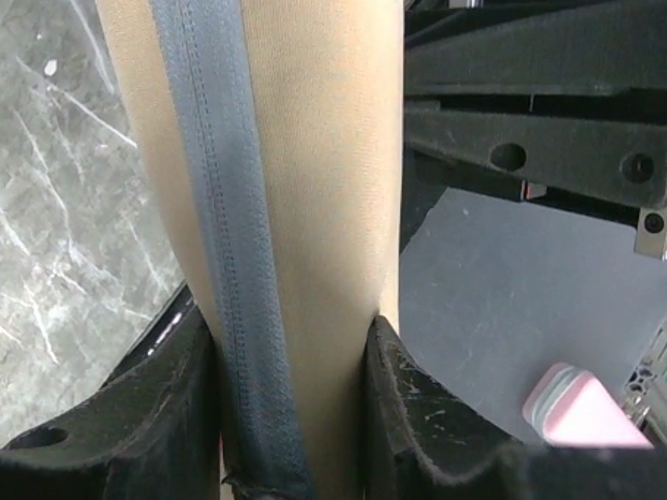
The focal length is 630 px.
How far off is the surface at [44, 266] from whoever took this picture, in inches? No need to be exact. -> 13 inches
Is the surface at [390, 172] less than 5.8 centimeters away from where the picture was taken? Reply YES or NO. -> NO
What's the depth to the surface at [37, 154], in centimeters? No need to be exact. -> 33 centimeters
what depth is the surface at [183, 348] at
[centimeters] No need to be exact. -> 11 centimeters
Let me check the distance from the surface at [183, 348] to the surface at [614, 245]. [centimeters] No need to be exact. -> 61 centimeters
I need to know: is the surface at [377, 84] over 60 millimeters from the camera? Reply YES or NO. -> YES
